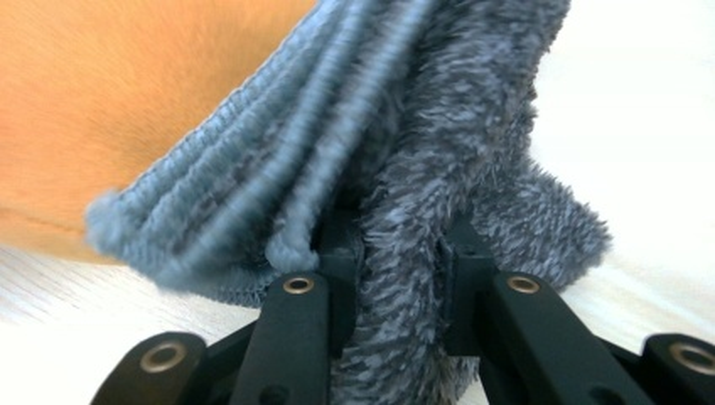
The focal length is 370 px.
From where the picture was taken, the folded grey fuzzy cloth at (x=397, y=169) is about 8.4 centimeters away.
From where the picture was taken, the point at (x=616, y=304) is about 12.9 centimeters away.
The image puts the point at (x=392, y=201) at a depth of 8.2 centimeters.
